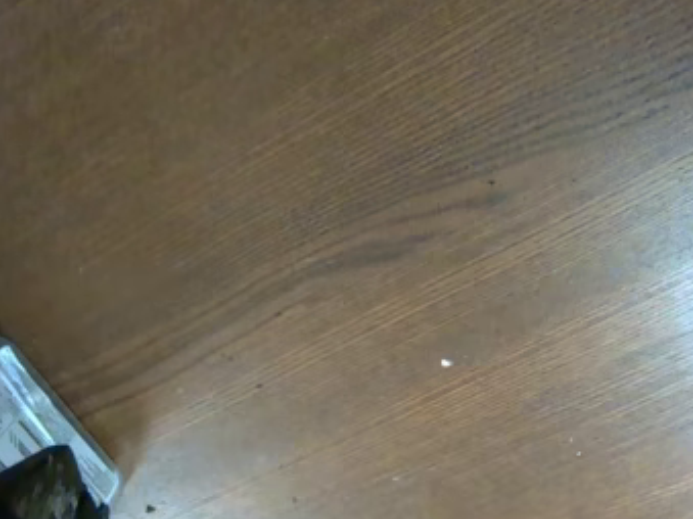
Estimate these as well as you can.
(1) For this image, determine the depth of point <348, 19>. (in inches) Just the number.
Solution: 10.3
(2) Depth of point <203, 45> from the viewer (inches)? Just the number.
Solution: 10.7
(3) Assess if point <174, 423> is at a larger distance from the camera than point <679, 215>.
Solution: Yes.
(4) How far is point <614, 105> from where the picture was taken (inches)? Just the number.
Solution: 10.4
